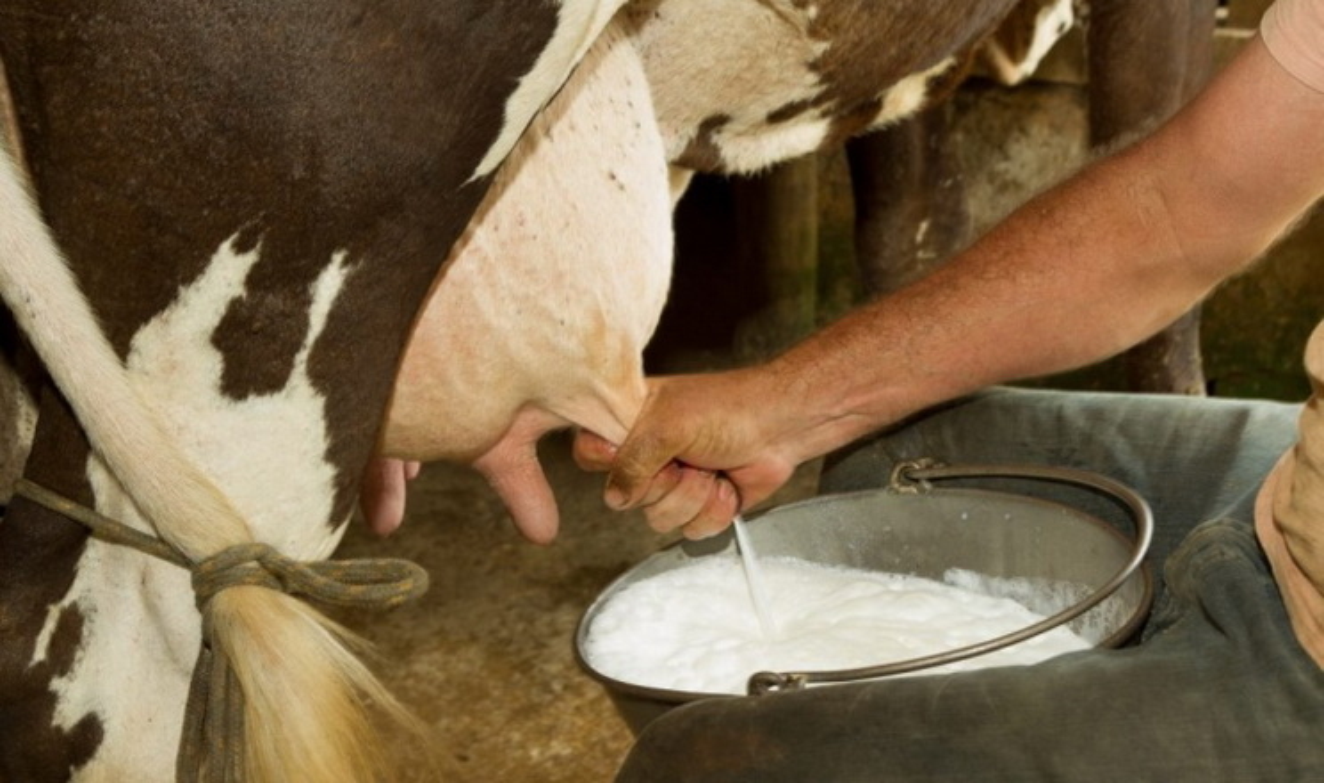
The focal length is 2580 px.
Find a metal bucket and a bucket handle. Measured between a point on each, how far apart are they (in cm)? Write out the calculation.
Metal bucket: at (928, 552), depth ≈ 138.0 cm
Bucket handle: at (920, 484), depth ≈ 136.7 cm
Gap in the image plane ≈ 3.7 cm
Depth gap = 138.0 - 136.7 = 1.3 cm
Distance = sqrt(gap in the image plane^2 + depth gap^2) = sqrt(3.7^2 + 1.3^2) = 3.9 cm
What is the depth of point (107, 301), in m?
1.154
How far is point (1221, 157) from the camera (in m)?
1.248
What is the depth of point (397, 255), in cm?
119.7
